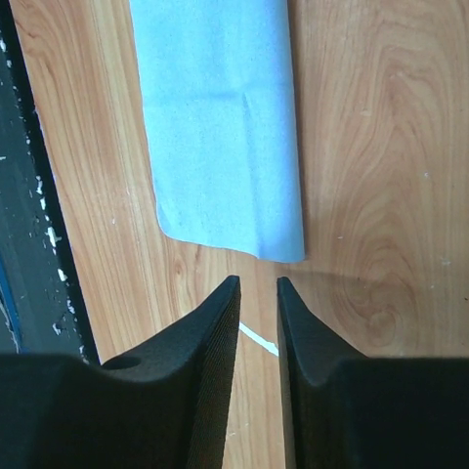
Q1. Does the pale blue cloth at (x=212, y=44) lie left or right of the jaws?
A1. Left, judging by the image.

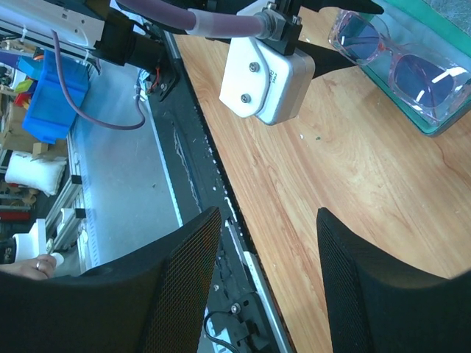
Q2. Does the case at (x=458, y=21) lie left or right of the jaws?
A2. Right, judging by the image.

